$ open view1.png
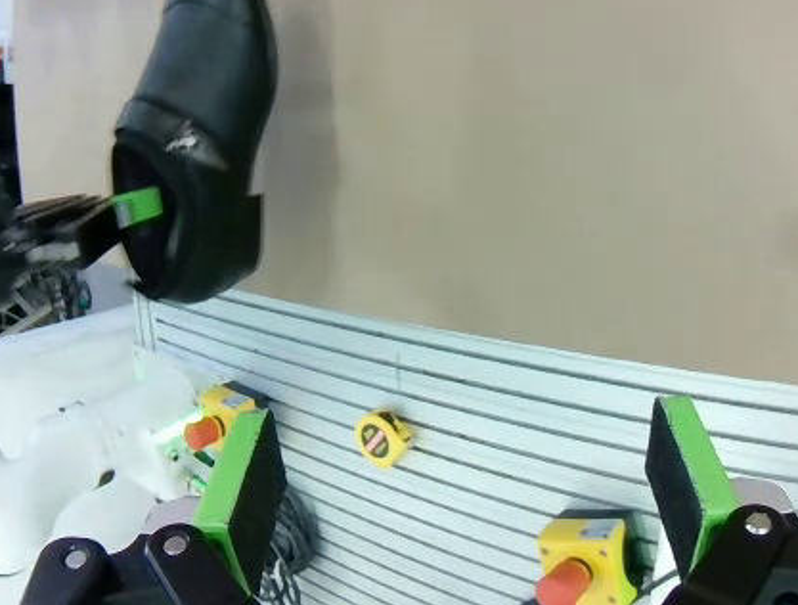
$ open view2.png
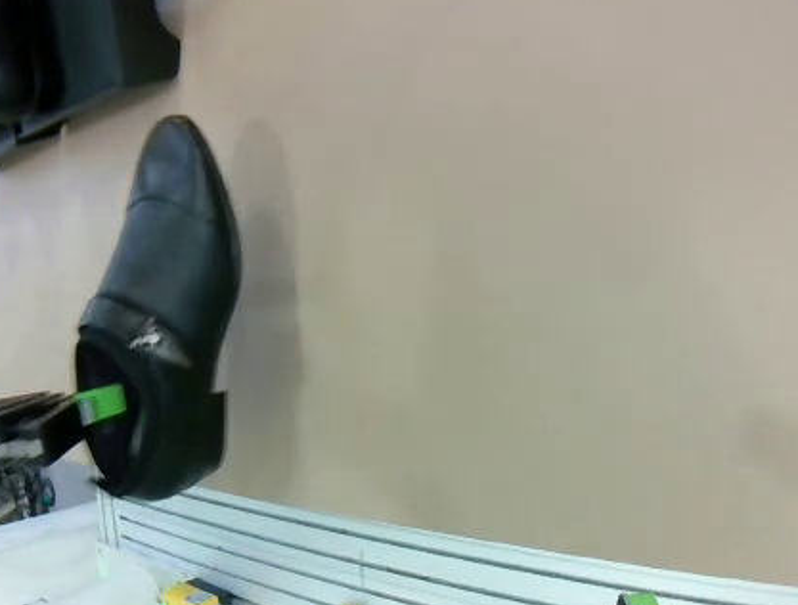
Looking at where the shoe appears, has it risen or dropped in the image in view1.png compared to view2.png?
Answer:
risen
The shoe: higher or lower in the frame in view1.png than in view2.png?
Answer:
higher
